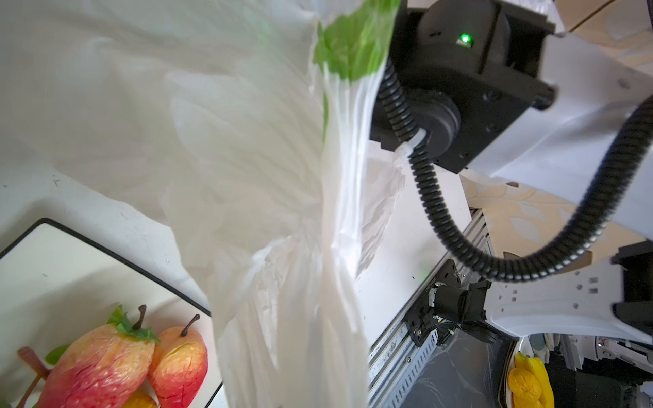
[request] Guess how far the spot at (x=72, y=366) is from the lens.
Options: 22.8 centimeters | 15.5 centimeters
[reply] 15.5 centimeters
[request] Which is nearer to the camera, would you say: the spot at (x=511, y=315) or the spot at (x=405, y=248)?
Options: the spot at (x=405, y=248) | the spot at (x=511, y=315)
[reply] the spot at (x=511, y=315)
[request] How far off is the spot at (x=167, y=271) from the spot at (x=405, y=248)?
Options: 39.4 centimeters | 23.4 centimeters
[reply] 39.4 centimeters
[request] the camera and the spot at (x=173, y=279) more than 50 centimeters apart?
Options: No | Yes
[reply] No
